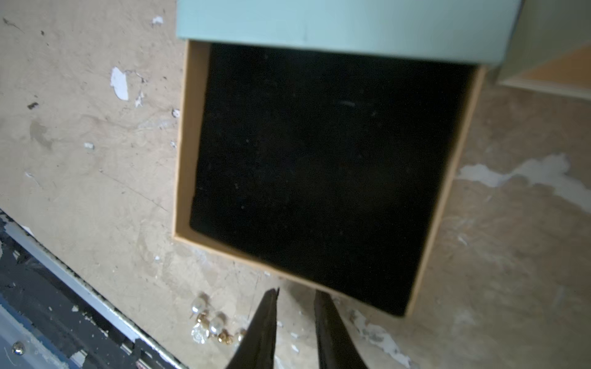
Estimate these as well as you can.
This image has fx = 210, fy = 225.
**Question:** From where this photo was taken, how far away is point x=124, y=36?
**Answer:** 11.3 centimeters or so.

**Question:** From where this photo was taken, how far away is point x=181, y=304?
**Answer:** 12.7 centimeters or so.

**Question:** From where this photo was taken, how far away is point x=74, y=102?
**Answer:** 12.7 centimeters or so.

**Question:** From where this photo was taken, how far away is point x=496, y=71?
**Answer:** 7.8 centimeters or so.

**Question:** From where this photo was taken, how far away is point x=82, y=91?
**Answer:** 12.5 centimeters or so.

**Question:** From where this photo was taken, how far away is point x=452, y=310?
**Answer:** 9.2 centimeters or so.

